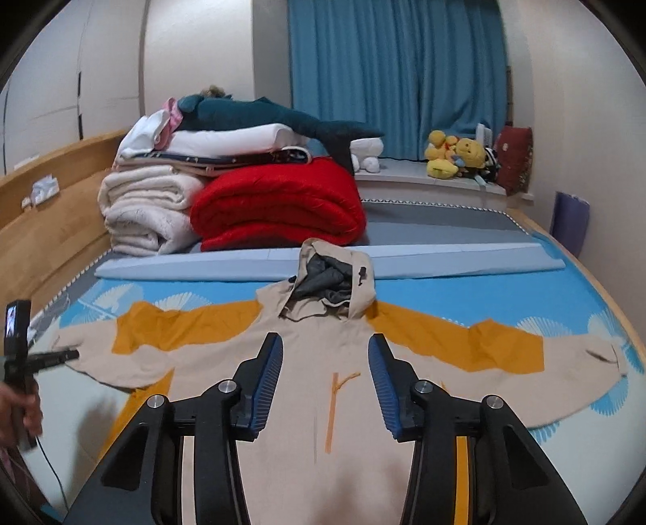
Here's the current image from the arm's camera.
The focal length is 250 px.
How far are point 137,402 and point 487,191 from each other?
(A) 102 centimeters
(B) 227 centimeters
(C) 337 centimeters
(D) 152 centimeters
(D) 152 centimeters
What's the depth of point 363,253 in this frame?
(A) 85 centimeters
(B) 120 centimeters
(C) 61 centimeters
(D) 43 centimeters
(C) 61 centimeters
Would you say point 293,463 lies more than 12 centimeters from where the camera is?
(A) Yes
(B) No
(A) Yes
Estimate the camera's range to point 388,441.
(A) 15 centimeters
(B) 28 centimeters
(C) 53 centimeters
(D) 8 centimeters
(B) 28 centimeters
